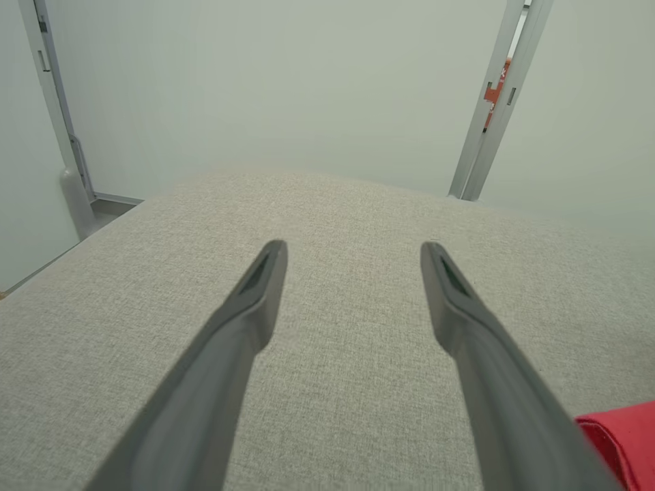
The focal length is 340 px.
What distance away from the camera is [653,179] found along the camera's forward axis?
0.69 meters

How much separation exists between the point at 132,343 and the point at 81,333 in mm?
39

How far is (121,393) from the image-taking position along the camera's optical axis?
0.20 metres

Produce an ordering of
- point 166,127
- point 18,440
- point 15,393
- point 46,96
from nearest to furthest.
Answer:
point 18,440
point 15,393
point 46,96
point 166,127

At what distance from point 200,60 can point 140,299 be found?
2.225 feet

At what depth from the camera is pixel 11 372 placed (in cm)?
21.0

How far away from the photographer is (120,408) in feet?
0.65

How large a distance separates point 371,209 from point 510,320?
0.20m

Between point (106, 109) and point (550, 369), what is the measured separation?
1.04m

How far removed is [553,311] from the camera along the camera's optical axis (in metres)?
0.28

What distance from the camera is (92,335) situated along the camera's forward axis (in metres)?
0.24

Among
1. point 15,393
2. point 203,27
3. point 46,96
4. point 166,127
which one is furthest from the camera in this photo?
point 166,127

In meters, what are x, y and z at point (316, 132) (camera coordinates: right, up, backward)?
(-0.024, 0.272, -0.784)

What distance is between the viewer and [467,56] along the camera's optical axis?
25.34 inches

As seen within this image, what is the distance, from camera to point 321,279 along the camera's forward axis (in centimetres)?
29.2

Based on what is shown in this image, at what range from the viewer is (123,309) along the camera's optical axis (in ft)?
0.84

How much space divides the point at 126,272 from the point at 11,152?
20.32 inches

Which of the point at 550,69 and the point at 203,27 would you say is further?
the point at 203,27

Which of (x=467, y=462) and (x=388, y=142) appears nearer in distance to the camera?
(x=467, y=462)

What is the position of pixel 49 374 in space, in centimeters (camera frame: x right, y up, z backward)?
(-17.3, -8.1, -21.0)

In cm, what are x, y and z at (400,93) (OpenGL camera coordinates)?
(16.0, 33.5, -70.5)

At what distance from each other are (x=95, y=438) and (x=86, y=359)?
5.7 cm

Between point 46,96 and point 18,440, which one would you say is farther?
point 46,96
